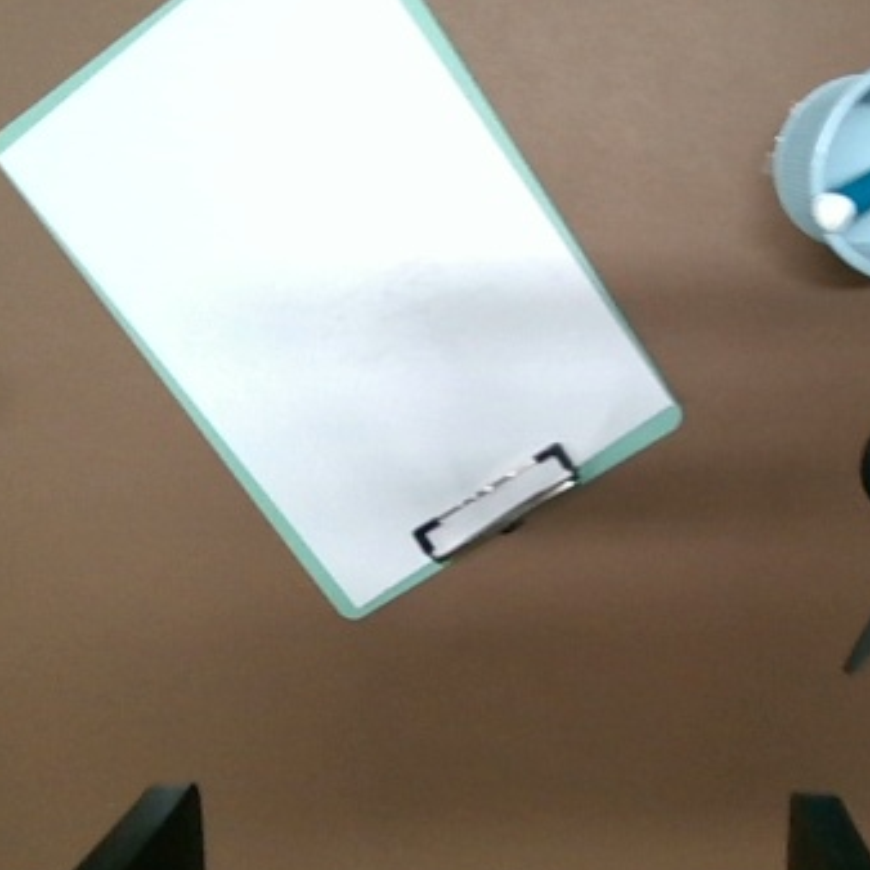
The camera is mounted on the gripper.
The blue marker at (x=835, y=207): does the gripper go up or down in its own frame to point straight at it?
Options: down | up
up
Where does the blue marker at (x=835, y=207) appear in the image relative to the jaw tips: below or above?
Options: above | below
above
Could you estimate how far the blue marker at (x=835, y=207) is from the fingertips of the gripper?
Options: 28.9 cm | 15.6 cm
28.9 cm
